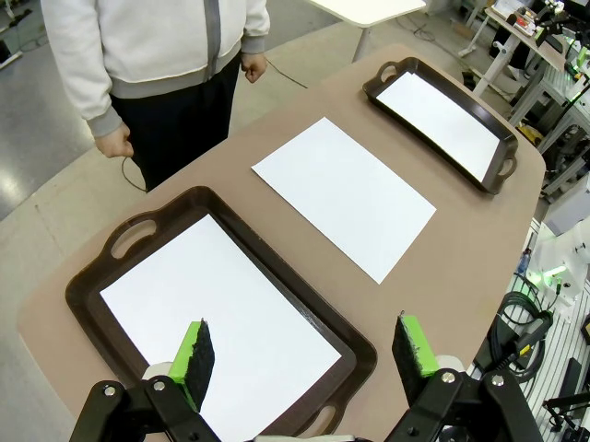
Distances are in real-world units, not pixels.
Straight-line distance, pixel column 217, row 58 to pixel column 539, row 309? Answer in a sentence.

A string stretched from pixel column 217, row 58 to pixel column 539, row 309 would measure 99.9 centimetres.

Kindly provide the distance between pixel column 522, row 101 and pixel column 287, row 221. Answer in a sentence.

Measured point to point, pixel column 522, row 101 and pixel column 287, row 221 are 189.0 centimetres apart.

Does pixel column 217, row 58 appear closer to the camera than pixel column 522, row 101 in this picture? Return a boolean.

true

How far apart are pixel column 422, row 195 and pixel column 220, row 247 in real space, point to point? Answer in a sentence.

The direct distance between pixel column 422, row 195 and pixel column 220, row 247 works out to 39.5 centimetres.

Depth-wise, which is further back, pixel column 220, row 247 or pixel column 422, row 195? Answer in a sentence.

Measured from the camera, the farther of pixel column 220, row 247 and pixel column 422, row 195 is pixel column 422, row 195.

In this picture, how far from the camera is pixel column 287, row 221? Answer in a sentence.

The z-distance from the camera to pixel column 287, row 221 is 54.3 centimetres.

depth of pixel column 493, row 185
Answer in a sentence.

Along the camera's viewing axis, pixel column 493, row 185 is 66.1 centimetres out.

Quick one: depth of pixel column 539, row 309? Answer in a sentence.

The distance between the lens and pixel column 539, row 309 is 70.8 centimetres.

